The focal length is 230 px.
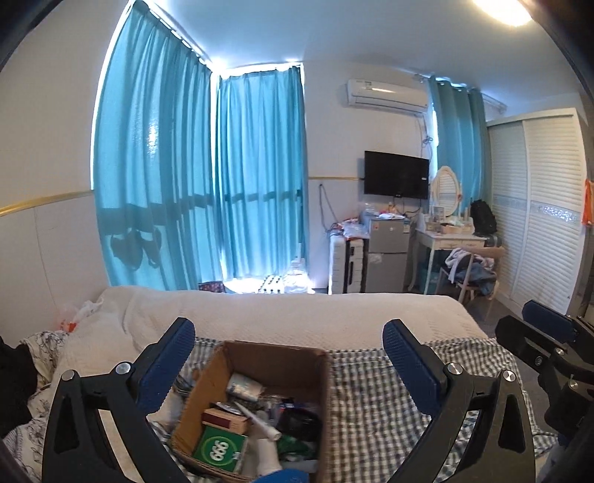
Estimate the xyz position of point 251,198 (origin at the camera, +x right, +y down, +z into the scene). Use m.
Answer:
(-0.372, -0.564, 2.268)

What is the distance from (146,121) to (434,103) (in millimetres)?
2612

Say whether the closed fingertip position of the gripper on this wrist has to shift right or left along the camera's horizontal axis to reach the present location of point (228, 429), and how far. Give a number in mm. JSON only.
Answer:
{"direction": "left", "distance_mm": 99}

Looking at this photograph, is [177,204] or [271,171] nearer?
[177,204]

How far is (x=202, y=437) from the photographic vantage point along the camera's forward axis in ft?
0.934

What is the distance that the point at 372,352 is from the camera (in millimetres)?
487

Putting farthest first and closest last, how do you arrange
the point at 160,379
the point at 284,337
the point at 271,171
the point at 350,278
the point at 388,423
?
the point at 271,171
the point at 350,278
the point at 284,337
the point at 388,423
the point at 160,379

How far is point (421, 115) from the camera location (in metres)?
1.773

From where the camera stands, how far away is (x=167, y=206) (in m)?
1.301

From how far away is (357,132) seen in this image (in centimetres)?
191.8

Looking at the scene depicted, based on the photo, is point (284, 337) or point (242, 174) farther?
point (242, 174)

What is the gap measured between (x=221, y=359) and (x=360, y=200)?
202.5 centimetres

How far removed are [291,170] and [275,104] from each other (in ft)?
2.435

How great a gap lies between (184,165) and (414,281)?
2.418 metres

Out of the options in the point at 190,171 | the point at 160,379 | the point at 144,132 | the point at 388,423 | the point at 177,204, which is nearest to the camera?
the point at 160,379

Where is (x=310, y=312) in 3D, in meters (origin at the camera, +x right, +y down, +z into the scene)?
(0.066, 0.175, 0.675)

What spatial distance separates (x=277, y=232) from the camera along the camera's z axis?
2.347 metres

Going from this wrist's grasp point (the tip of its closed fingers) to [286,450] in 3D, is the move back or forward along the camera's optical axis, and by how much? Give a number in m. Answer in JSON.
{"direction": "forward", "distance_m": 0.148}

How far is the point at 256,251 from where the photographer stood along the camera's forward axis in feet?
7.927

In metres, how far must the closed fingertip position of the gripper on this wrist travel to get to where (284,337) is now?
0.467

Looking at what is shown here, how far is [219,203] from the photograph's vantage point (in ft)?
7.270

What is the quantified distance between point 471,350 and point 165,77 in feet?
6.674

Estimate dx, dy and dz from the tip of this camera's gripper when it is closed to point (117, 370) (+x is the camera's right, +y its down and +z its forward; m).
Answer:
(-0.063, 0.008, -0.072)

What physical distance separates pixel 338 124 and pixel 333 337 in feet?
6.702

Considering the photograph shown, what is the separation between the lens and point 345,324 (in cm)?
60.2

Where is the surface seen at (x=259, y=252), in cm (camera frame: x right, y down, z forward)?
(-30.5, -1.6, 242.0)
